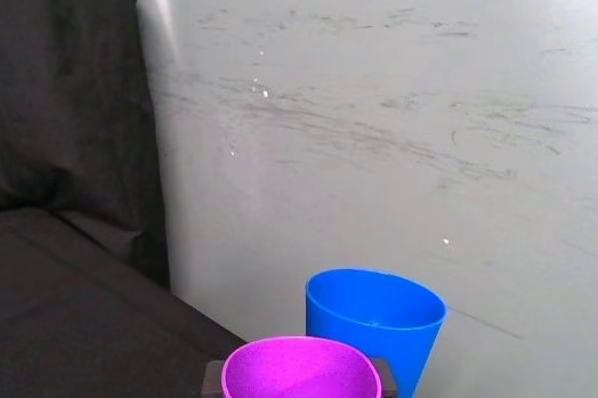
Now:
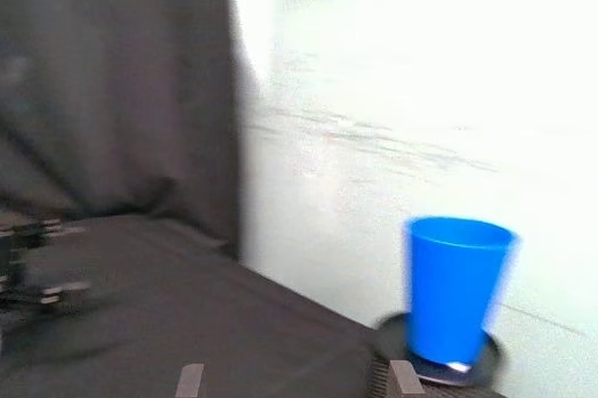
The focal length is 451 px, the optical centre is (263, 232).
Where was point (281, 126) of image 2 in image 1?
[199, 94]
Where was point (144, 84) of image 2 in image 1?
[14, 54]
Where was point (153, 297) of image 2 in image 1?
[23, 334]
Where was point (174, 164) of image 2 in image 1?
[65, 151]
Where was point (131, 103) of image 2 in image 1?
[1, 78]
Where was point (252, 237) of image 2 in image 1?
[179, 219]
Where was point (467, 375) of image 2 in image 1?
out of view
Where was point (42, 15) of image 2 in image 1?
out of view
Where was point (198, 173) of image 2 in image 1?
[98, 159]
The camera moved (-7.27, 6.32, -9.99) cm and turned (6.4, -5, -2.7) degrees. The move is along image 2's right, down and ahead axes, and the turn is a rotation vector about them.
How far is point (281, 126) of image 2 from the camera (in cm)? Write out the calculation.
Same point in image 1: (199, 94)
Lens distortion: small
Without the rotation = (199, 94) rotated by (-6.4, 5, 2.7) degrees = (245, 147)
Shift in x = 245 - 281 = -36 px
Pixels from centre = 245 - 263 = -18 px
Depth = (focal length × move right - pixels from centre × move ahead) / shift = (451 × (-7.27) - (-18) × (-9.99)) / (-36) = (-3278.77 - 179.82) / (-36) = -3458.59 / (-36) = 96.1 cm
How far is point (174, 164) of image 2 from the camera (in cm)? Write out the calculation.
Same point in image 1: (65, 151)
Lens distortion: small
Without the rotation = (65, 151) rotated by (-6.4, 5, 2.7) degrees = (115, 196)
Shift in x = 115 - 174 = -59 px
Pixels from centre = 115 - 263 = -148 px
Depth = (focal length × move right - pixels from centre × move ahead) / shift = (451 × (-7.27) - (-148) × (-9.99)) / (-59) = (-3278.77 - 1478.52) / (-59) = -4757.29 / (-59) = 80.6 cm
